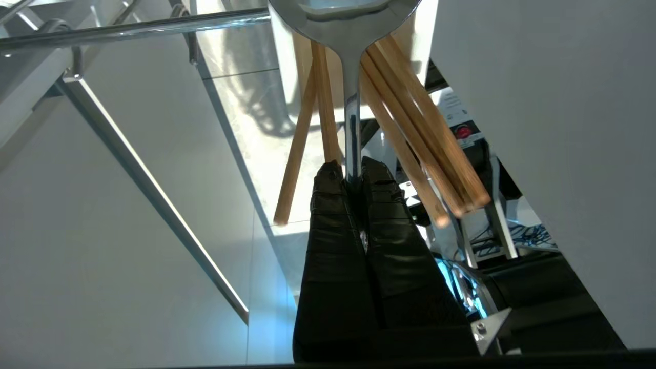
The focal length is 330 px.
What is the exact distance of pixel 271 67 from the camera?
2.567 feet

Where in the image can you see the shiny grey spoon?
(351, 123)

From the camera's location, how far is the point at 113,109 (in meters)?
0.37

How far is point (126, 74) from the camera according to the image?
1.352 feet

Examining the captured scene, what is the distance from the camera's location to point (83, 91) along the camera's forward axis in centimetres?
32.3

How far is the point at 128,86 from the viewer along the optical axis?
16.16 inches
